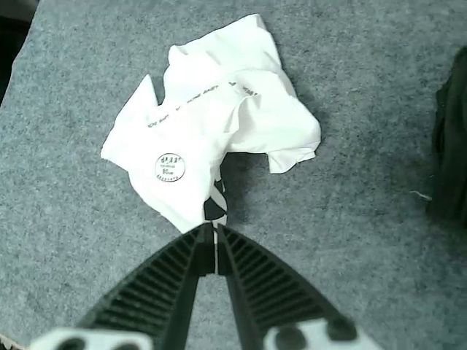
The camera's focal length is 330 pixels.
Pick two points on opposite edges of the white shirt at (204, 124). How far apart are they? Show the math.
Physical span ≈ 16.3 cm
Edge pixels: (128, 171), (286, 75)
Apparent span = sqrt((286 - 128)^2 + (171 - 75)^2) = 185 px
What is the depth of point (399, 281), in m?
0.267
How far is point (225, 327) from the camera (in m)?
0.294
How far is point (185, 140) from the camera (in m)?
0.246
